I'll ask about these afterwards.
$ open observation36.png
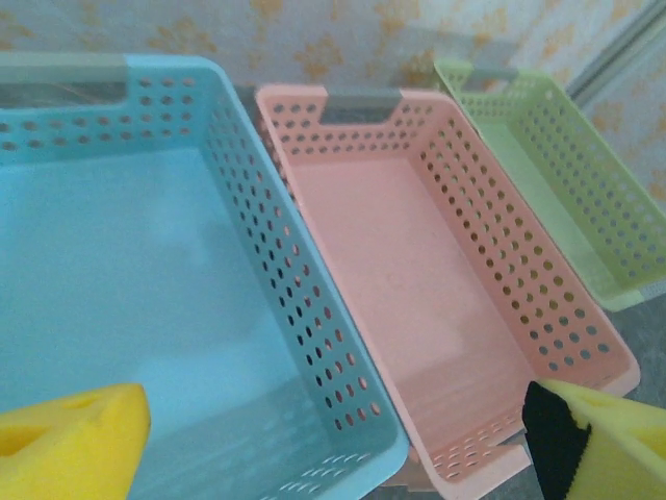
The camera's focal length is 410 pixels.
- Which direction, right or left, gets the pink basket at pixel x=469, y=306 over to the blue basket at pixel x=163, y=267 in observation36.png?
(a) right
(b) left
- b
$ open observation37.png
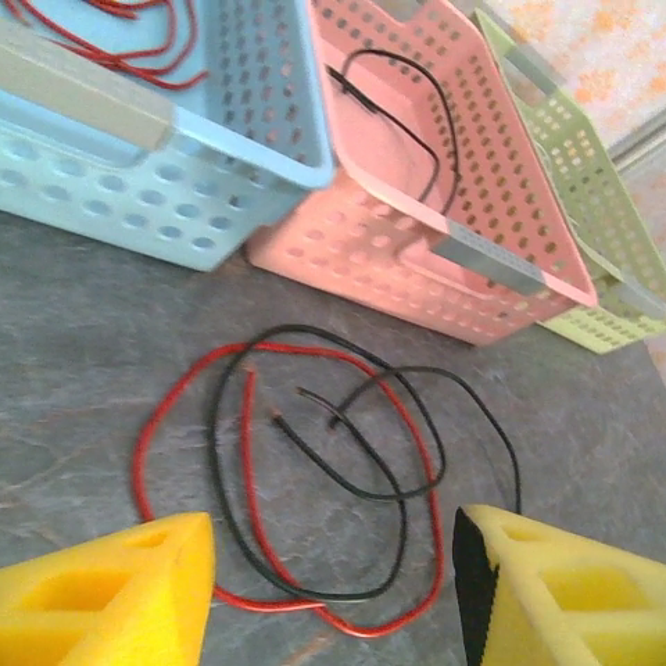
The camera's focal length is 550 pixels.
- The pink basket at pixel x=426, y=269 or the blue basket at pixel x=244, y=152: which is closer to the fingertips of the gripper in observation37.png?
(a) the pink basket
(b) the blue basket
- b
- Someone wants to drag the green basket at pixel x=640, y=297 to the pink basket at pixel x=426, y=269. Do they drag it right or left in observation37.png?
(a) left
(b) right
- a
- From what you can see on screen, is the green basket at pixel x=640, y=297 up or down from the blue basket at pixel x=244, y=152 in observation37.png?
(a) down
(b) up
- a
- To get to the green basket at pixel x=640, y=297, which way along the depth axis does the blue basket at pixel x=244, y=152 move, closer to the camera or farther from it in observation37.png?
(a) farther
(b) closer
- a
